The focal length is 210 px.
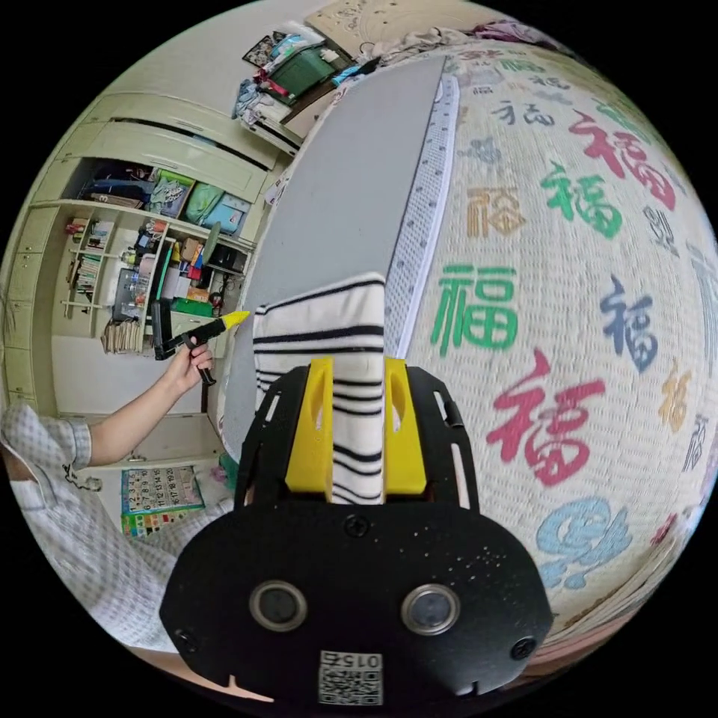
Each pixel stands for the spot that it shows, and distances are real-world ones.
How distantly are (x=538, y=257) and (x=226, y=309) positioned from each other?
2.429 meters

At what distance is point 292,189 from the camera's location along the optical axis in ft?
1.372

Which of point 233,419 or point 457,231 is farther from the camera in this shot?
point 233,419

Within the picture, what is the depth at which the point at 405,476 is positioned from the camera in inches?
2.43

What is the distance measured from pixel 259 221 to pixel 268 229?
1.688 m

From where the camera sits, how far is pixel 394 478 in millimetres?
61

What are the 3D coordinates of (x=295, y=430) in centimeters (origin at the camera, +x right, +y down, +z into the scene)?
(-2.5, 2.5, 7.6)

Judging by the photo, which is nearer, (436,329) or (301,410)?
(301,410)

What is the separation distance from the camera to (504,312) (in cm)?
16.1

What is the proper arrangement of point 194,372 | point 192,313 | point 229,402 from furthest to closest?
1. point 192,313
2. point 229,402
3. point 194,372

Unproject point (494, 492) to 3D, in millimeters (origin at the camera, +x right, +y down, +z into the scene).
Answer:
(127, 120, 155)

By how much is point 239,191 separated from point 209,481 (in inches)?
97.74

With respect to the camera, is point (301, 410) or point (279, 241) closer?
point (301, 410)

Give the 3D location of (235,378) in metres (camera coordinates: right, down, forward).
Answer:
(-0.306, 0.031, 0.464)

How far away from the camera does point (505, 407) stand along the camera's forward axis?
0.158 meters

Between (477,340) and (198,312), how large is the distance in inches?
87.79

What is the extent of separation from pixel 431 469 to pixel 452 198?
0.912ft

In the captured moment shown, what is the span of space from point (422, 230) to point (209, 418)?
2929mm

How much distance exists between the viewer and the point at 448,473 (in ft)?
0.203

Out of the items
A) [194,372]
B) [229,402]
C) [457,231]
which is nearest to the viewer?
[457,231]

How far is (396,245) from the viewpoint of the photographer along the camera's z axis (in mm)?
229

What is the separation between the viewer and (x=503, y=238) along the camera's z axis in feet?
0.519

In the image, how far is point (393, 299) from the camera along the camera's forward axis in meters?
0.229
